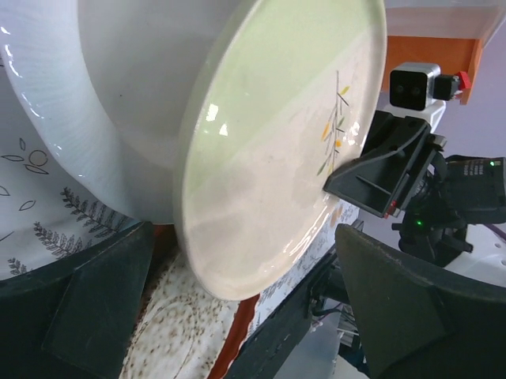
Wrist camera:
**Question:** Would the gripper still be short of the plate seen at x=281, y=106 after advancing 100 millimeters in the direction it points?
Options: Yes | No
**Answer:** No

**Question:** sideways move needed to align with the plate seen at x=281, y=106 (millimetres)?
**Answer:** 19 millimeters to the right

